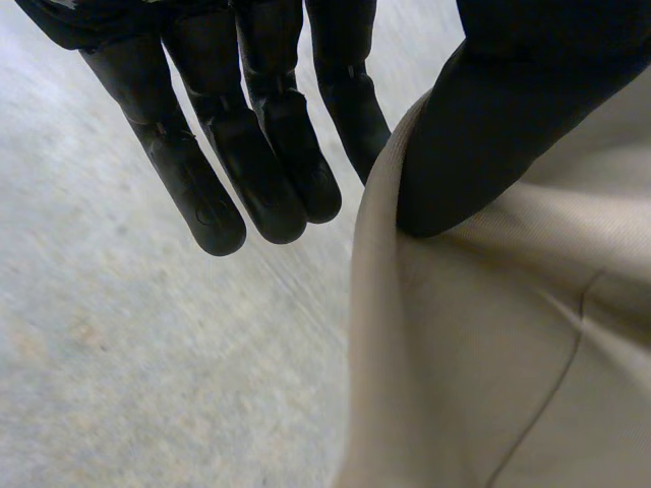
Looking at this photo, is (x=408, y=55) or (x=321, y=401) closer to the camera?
(x=321, y=401)

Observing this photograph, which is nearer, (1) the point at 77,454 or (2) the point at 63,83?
(1) the point at 77,454

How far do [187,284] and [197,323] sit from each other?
5.7 cm

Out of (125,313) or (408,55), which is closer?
(125,313)

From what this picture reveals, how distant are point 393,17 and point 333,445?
0.760m

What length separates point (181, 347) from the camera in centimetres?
53.7

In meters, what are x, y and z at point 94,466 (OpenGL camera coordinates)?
(-0.283, -0.267, -0.481)

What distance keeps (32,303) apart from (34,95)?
29.1cm

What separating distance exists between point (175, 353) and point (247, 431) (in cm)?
14.4

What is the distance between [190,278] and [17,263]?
0.211 m

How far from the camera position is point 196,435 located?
20.45 inches

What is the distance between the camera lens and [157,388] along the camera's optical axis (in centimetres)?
51.8

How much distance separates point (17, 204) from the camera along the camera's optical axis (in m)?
0.517

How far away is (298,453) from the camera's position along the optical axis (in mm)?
551

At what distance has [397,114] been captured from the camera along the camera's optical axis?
717 mm

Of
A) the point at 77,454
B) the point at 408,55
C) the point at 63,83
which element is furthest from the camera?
the point at 408,55

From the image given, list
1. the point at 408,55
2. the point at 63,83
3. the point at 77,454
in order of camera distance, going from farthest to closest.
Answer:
the point at 408,55, the point at 63,83, the point at 77,454

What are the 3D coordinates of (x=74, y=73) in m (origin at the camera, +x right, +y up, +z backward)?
(-0.365, 0.252, -0.573)

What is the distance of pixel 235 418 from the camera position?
0.537 meters

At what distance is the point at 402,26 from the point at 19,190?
0.695m

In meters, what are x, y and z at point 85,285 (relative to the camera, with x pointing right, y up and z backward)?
(-0.315, -0.050, -0.520)

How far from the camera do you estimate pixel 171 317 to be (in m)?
0.541

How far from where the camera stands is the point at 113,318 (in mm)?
521
